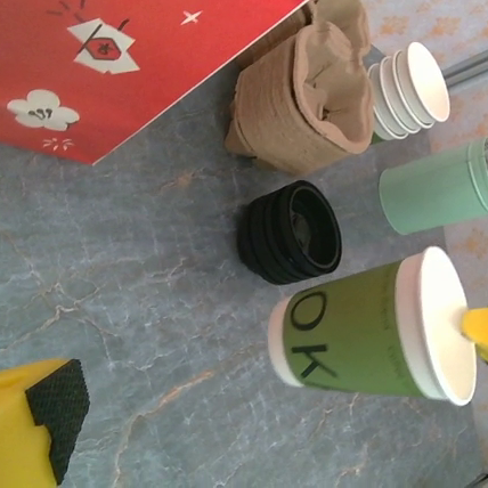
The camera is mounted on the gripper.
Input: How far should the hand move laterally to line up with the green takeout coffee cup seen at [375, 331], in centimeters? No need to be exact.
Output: 4 centimetres right.
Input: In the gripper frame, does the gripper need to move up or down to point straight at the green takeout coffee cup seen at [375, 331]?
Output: Down.
